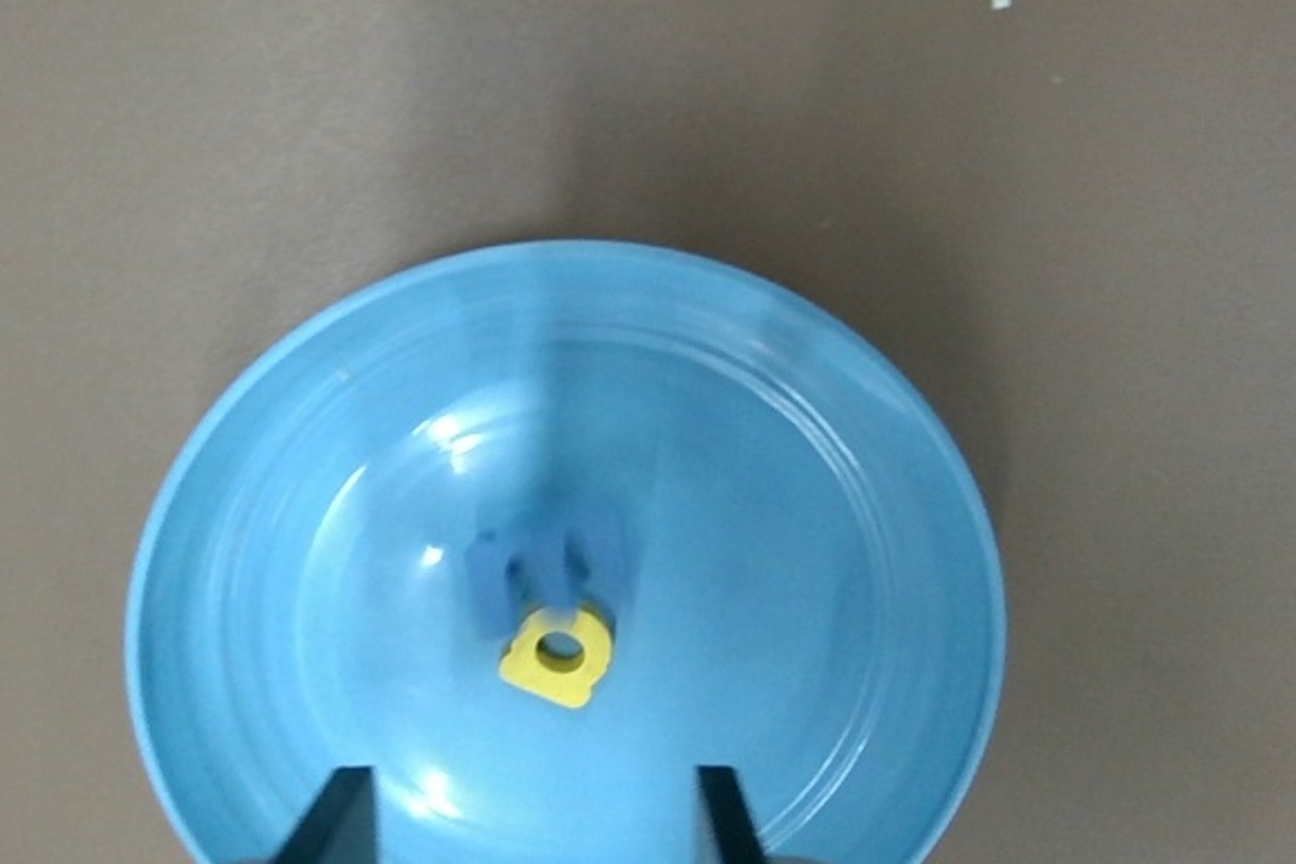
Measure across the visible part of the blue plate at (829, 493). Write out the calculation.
Actual size ≈ 19.4 cm
Edge pixels: (126, 624), (1006, 624)
Size in the image = 1006 − 126 = 880 px
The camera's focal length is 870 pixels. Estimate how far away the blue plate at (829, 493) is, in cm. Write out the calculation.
Depth = focal length × actual size ÷ size in the image = 870 × 19.4 ÷ 880 = 19.2 cm
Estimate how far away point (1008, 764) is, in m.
0.237
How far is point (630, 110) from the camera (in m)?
0.186
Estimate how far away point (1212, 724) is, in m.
0.236
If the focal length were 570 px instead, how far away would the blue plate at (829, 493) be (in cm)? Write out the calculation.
Depth = focal length × actual size ÷ size in the image = 570 × 19.4 ÷ 880 = 12.6 cm
